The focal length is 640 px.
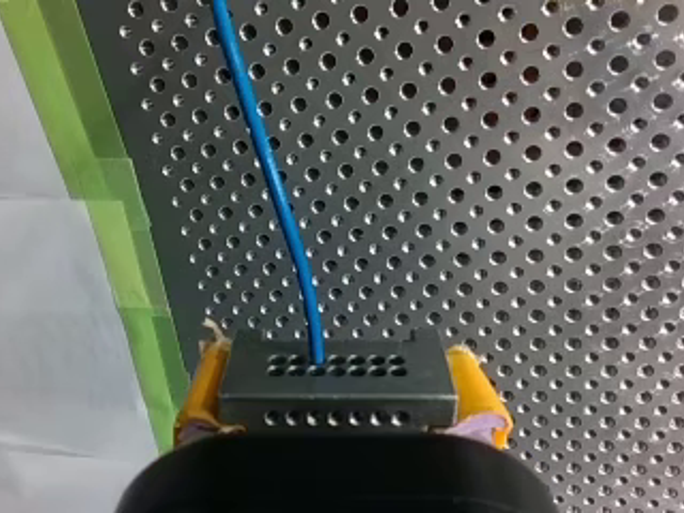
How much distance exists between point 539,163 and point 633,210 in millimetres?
55

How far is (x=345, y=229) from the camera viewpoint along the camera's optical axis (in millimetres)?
386

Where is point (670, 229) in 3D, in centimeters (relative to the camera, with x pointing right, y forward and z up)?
(17.4, 34.9, 1.4)

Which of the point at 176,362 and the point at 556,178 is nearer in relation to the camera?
the point at 556,178

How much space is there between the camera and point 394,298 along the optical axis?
40.0cm

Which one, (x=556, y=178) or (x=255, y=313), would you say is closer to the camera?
(x=556, y=178)

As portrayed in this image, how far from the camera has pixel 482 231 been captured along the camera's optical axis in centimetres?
36.8

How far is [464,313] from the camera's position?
1.309ft

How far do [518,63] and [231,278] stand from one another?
0.707 ft

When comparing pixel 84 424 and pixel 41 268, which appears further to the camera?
pixel 84 424

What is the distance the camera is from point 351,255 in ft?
1.29

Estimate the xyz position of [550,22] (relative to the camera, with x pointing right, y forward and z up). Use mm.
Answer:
(99, 312, 111)

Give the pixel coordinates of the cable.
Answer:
(272, 182)

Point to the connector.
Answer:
(336, 379)

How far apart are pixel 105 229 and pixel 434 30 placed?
0.797 ft

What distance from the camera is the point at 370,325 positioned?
1.360ft

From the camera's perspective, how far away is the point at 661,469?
0.42 meters

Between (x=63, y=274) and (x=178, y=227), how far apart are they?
10.7 cm

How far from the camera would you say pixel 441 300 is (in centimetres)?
39.4
